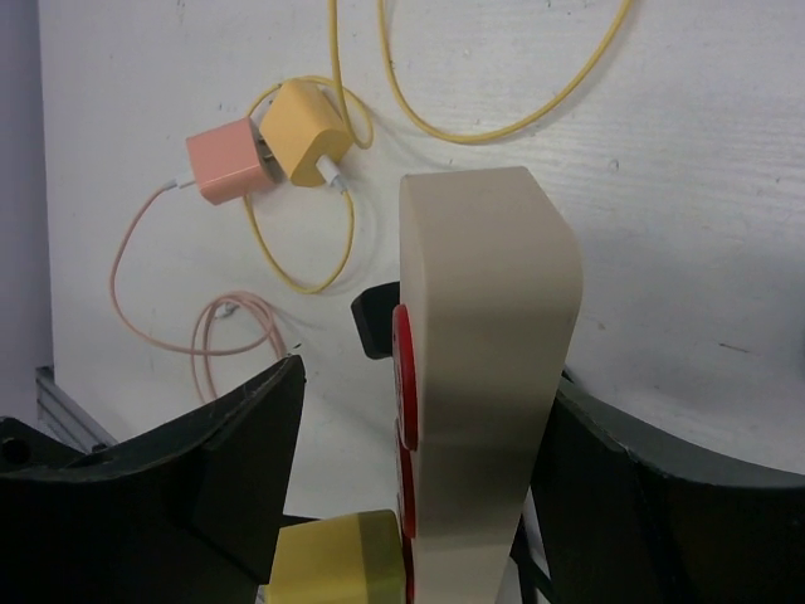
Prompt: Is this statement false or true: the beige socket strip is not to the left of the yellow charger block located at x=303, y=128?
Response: True.

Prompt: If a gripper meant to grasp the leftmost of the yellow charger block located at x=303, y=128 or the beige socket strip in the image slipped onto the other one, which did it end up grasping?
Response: The beige socket strip.

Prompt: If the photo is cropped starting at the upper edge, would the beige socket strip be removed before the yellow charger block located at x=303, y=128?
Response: No.

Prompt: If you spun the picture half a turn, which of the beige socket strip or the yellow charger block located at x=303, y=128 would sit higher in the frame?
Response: The beige socket strip.

